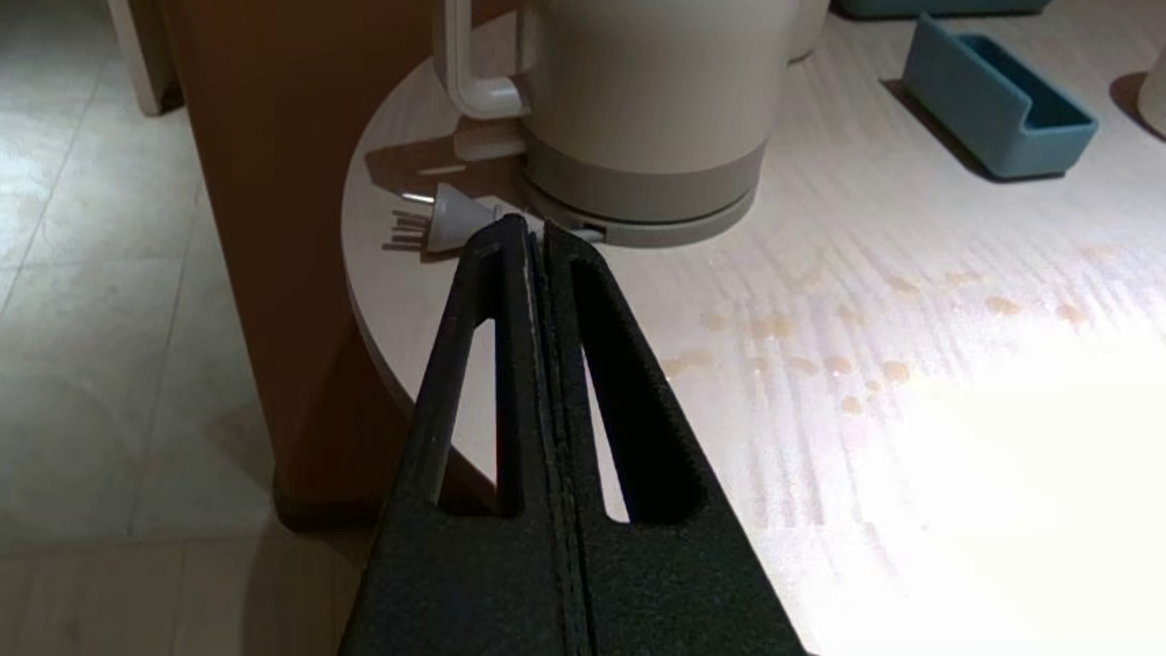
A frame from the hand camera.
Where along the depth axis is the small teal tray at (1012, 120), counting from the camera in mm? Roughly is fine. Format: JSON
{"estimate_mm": 498}
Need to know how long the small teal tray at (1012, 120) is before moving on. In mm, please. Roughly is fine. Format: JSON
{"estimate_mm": 121}
